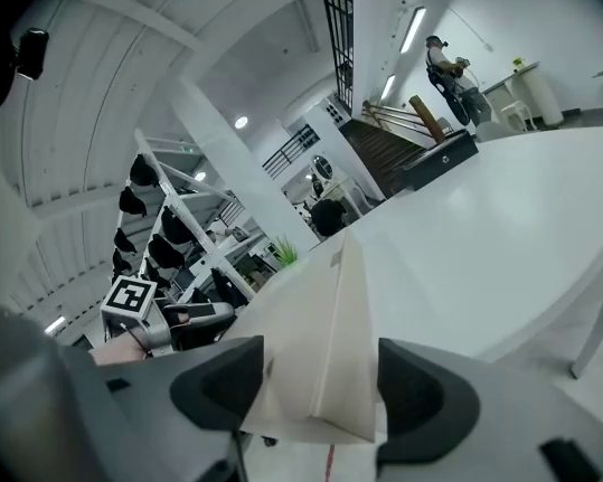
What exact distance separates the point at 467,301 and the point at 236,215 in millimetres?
6180

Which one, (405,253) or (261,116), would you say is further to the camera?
(261,116)

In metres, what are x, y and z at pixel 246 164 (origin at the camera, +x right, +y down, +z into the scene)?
(-0.423, -0.583, 1.241)

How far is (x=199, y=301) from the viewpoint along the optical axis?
0.892 m

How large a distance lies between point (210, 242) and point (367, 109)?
5743 mm

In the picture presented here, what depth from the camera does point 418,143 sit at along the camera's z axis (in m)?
3.051

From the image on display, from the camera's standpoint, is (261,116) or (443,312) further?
(261,116)

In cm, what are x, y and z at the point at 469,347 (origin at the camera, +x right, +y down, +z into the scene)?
(10.9, 6.8, 6.6)

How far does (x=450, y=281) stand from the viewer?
123 mm

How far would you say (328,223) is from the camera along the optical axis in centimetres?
274.2

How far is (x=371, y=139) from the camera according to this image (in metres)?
4.168

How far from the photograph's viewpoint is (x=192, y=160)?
4.275 feet

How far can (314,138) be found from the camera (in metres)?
6.204

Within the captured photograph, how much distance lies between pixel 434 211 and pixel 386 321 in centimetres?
23.7

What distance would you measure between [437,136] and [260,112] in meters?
5.847

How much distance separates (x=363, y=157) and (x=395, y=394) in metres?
3.270

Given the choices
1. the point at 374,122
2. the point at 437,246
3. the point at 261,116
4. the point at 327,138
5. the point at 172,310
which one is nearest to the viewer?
the point at 437,246

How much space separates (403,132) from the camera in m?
3.356

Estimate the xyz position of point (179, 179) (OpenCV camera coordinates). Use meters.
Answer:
(-1.056, -0.544, 1.298)

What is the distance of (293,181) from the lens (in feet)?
21.000

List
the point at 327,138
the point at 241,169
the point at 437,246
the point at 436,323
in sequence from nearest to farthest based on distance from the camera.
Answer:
the point at 436,323
the point at 437,246
the point at 241,169
the point at 327,138

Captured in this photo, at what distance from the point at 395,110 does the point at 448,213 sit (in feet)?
15.157
